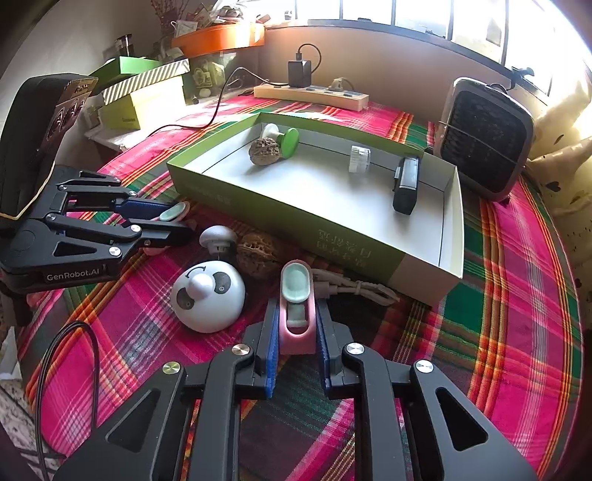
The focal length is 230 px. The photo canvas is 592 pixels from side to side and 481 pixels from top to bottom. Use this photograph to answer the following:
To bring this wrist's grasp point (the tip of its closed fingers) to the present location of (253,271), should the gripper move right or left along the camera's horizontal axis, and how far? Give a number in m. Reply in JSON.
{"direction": "left", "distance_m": 0.024}

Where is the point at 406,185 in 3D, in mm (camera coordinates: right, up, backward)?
(90, 50, -162)

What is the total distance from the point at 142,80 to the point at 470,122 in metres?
0.588

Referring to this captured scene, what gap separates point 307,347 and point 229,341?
1.78 inches

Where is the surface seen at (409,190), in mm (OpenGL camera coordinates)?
(91, 46, -160)

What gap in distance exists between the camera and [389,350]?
0.111 m

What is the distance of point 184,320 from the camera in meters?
0.113

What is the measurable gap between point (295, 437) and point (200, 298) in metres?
0.088

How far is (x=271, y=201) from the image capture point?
0.445 ft

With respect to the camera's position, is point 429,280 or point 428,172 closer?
point 429,280

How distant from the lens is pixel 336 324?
0.319 feet

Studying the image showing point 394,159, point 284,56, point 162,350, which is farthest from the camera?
point 284,56

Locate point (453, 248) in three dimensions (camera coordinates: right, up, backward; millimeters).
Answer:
(106, 0, -126)

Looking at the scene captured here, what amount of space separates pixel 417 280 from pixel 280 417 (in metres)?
0.105

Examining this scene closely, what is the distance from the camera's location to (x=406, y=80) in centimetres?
37.8

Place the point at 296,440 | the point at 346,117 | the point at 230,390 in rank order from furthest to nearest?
the point at 346,117 → the point at 296,440 → the point at 230,390

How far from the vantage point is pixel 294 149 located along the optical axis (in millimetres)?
231

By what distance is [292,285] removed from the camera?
115mm

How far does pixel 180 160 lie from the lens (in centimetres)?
18.4

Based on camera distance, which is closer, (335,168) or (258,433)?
(258,433)

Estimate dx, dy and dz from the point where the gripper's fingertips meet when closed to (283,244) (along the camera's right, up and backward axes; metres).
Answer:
(-0.008, 0.040, -0.029)

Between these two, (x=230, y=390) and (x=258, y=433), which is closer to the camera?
(x=230, y=390)

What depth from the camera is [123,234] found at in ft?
0.356

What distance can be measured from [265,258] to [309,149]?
0.560 feet

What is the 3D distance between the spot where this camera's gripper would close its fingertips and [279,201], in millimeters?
64

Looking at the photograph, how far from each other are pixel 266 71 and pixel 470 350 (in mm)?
774

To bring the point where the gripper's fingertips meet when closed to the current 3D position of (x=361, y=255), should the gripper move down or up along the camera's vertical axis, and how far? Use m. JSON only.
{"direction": "up", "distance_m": 0.033}
